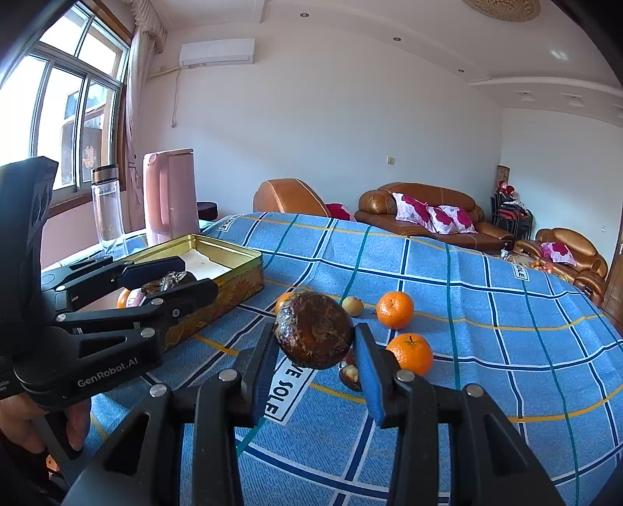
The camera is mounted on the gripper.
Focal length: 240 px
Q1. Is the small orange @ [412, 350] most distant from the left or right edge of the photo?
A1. left

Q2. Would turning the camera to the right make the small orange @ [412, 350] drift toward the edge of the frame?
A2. no

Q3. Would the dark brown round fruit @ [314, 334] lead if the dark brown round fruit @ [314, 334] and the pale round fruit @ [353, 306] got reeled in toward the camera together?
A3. yes

